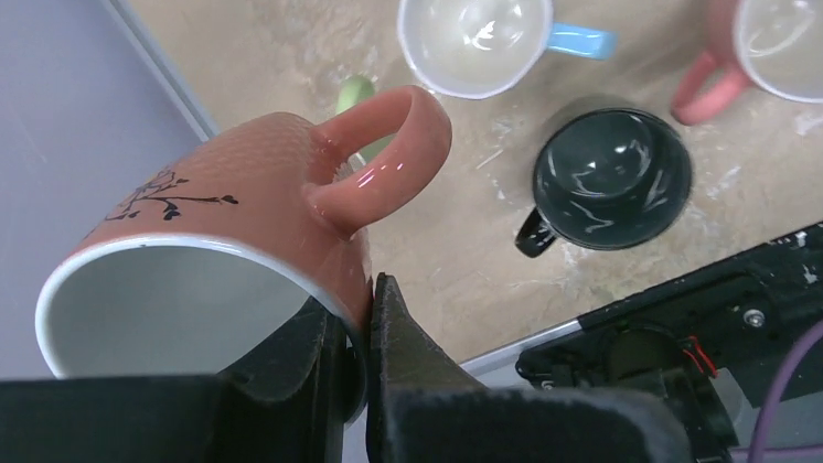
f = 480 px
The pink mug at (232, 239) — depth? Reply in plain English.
From the lens, the pink mug at (232, 239) is about 9.7cm away.
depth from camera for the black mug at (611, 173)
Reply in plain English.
The distance from the camera to the black mug at (611, 173) is 35.3cm.
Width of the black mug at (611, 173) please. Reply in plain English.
A gripper closing on the black mug at (611, 173) needs an opening of about 8.8cm.
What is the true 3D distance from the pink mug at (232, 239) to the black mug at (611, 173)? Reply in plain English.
The direct distance between the pink mug at (232, 239) and the black mug at (611, 173) works out to 32.6cm.
